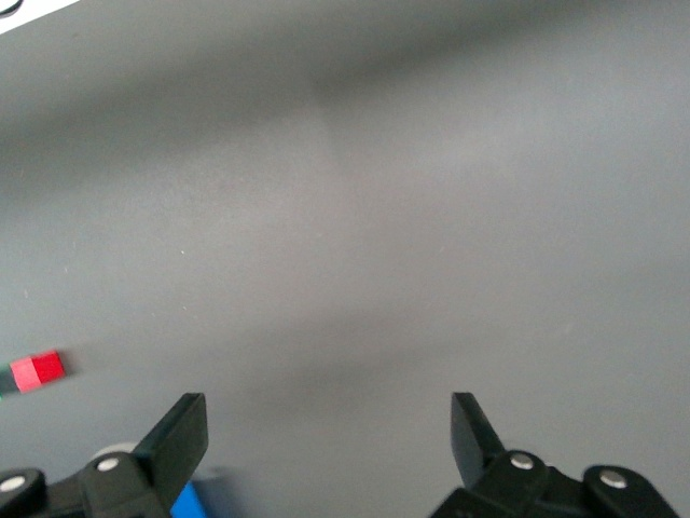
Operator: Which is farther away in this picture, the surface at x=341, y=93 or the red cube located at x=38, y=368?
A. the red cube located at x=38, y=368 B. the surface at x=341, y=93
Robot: A
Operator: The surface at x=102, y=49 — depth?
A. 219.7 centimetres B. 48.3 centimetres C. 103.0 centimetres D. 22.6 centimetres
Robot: B
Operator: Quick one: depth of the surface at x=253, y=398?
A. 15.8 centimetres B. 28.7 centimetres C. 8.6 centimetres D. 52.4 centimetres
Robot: D
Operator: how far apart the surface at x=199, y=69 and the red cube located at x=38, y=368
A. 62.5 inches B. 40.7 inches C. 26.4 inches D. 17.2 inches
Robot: D
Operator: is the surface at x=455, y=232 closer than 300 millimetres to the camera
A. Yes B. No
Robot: B
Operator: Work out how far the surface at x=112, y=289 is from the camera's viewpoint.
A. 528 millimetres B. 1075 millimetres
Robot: A
